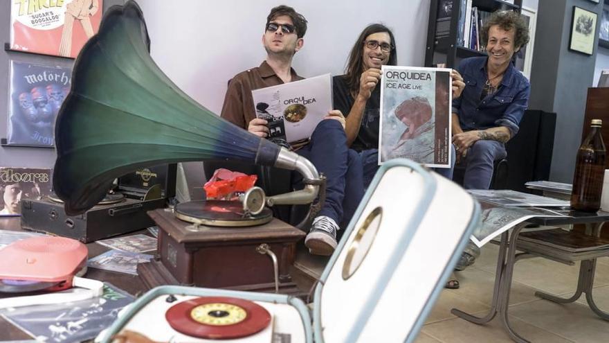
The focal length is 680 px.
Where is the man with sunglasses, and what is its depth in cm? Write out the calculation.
Position in the image: (321, 138)
Edges: (267, 18), (335, 244)
Size in the image = √((335 − 267)² + (244 − 18)²) = 236 px
Real size ≈ 87.0 cm
Distance from the camera = focal length × real size / size in the image = 680 × 87.0 / 236 = 250.7 cm
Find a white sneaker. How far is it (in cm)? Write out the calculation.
Position in the image: (322, 236)
Edges: (317, 254), (326, 216)
Size in the image = √((326 − 317)² + (254 − 216)²) = 39 px
Real size ≈ 12.7 cm
Distance from the camera = focal length × real size / size in the image = 680 × 12.7 / 39 = 221.4 cm
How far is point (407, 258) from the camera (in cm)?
113.8
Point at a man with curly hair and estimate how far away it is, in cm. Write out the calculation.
Position in the image: (489, 104)
Edges: (458, 269), (508, 11)
Size in the image = √((508 − 458)² + (269 − 11)²) = 263 px
Real size ≈ 119.7 cm
Distance from the camera = focal length × real size / size in the image = 680 × 119.7 / 263 = 309.5 cm
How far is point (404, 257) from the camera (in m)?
1.14
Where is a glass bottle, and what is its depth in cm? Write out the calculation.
Position in the image: (589, 171)
Edges: (584, 210), (596, 119)
Size in the image = √((596 − 584)² + (210 − 119)²) = 92 px
Real size ≈ 29.1 cm
Distance from the camera = focal length × real size / size in the image = 680 × 29.1 / 92 = 215.1 cm
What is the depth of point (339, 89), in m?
2.89
